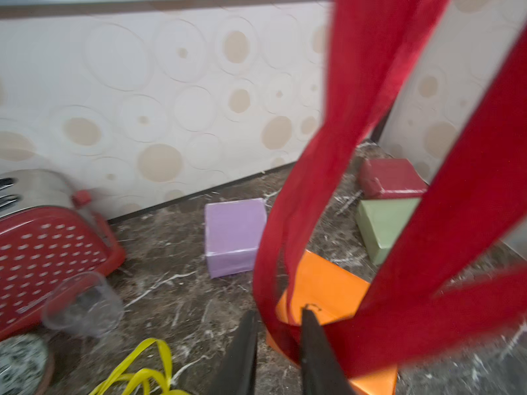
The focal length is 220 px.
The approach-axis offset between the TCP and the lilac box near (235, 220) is 34.4 cm.
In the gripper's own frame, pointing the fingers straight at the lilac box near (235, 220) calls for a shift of 9.0 cm to the left and 16.9 cm down.
